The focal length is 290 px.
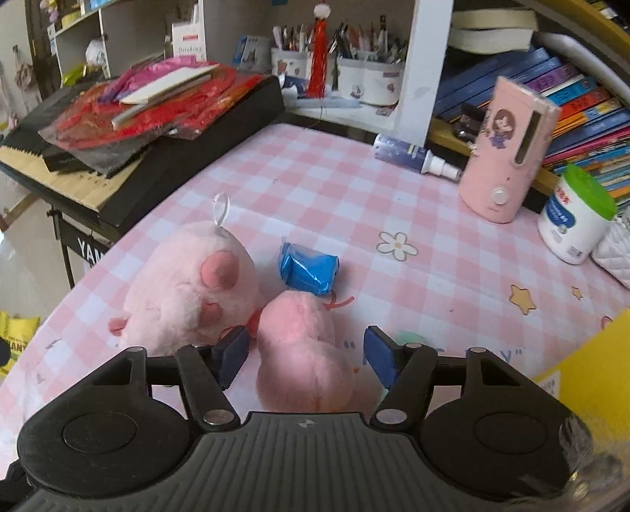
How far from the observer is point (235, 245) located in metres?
0.16

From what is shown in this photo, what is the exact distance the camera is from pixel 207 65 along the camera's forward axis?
0.42 metres

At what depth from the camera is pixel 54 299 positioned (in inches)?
40.52

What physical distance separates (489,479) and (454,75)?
0.47 m

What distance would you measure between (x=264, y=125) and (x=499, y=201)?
34.8 centimetres

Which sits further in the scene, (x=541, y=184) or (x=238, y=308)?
(x=541, y=184)

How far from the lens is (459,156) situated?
35.5 centimetres

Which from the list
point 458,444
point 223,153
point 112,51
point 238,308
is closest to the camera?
point 458,444

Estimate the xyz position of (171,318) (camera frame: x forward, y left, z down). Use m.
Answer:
(0.140, 0.068, 0.029)

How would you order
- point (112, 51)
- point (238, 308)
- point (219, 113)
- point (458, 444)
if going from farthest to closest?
point (112, 51), point (219, 113), point (238, 308), point (458, 444)

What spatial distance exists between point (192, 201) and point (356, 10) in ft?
1.79

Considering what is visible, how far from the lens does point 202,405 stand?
0.196ft

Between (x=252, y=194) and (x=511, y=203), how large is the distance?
0.29 metres

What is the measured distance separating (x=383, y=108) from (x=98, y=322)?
561 mm

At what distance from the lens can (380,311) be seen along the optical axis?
0.22 m

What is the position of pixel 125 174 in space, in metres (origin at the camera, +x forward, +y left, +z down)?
(0.306, 0.222, -0.109)

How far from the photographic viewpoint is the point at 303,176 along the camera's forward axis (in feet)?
1.09

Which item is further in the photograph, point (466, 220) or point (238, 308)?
point (466, 220)

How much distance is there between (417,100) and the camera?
317 millimetres

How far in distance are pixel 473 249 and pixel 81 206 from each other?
1.500ft

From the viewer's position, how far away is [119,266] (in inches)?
9.22

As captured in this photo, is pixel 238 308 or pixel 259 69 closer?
pixel 238 308

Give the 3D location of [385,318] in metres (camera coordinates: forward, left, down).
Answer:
(0.213, -0.061, 0.043)
